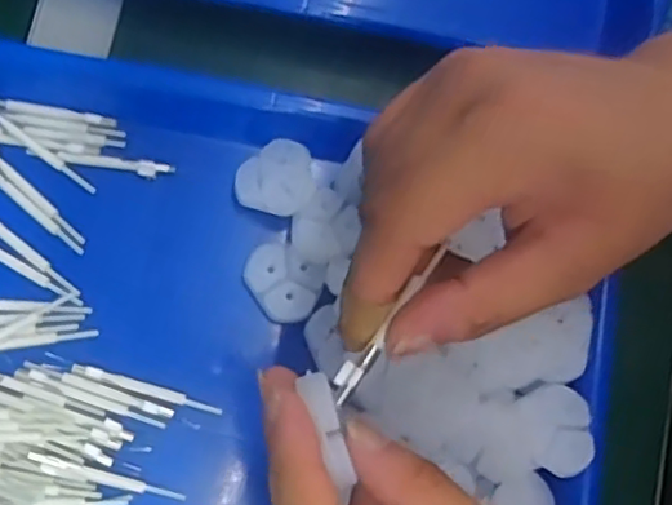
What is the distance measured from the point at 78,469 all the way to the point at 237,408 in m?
0.075

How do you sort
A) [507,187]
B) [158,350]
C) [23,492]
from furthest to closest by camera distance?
[158,350]
[23,492]
[507,187]

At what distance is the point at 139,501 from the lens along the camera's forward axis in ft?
1.040

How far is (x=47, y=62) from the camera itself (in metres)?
0.331

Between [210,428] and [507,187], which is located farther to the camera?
[210,428]

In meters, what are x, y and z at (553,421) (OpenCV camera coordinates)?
(0.090, 0.071, 0.327)

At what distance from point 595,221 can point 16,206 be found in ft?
0.797

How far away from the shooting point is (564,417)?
0.329 m

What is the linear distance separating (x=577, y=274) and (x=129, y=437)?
0.196 metres

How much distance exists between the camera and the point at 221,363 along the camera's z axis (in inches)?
13.32

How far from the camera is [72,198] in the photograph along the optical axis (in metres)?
0.338

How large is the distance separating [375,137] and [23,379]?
18.4 cm

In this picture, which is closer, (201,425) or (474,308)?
(474,308)

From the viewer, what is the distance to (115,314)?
33.1cm

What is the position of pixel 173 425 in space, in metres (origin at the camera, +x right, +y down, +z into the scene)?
(-0.073, 0.078, 0.326)

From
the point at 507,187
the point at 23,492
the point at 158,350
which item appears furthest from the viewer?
the point at 158,350

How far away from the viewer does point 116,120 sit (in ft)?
1.141

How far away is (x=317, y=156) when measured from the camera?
0.360 meters

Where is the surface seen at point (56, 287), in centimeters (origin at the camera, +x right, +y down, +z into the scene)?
(-12.7, 1.6, 32.7)

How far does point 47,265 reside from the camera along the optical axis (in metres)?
0.329

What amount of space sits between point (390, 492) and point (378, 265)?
0.224 feet

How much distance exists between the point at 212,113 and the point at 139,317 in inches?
3.92

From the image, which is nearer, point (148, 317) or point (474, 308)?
point (474, 308)
